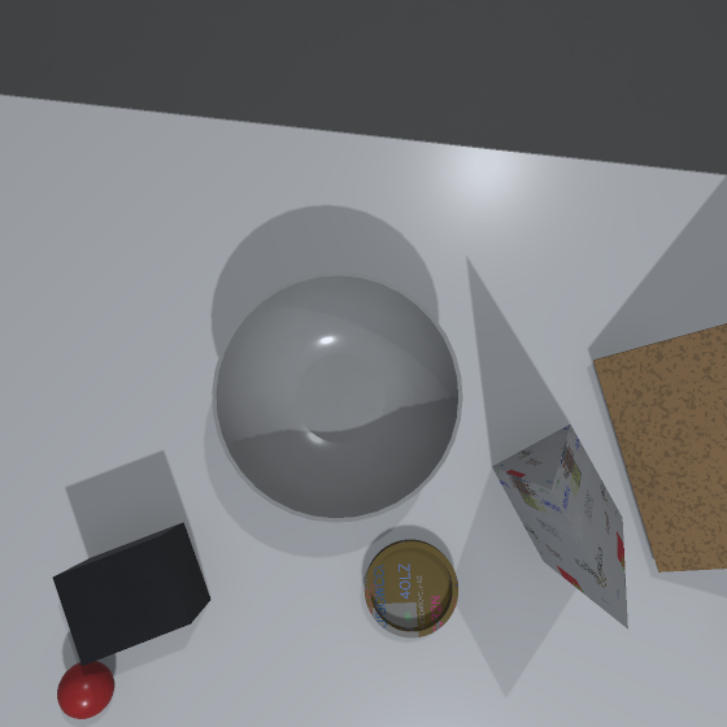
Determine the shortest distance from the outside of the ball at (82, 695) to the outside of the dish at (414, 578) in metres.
0.198

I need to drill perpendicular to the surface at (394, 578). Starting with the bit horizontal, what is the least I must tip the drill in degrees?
90

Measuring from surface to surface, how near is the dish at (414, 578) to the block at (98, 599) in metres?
0.120

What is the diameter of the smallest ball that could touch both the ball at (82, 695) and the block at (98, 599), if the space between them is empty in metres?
0.015

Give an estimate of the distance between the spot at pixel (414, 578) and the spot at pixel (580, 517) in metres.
0.174

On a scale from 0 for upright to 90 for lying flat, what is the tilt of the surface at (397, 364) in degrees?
52

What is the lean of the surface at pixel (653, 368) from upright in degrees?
48

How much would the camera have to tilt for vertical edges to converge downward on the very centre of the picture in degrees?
5

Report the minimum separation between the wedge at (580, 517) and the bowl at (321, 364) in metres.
0.045

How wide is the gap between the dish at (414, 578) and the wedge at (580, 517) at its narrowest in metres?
0.065

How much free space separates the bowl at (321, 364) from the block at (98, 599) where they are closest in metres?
0.070

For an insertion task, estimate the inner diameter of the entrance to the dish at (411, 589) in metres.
0.063

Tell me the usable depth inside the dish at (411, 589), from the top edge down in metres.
0.009

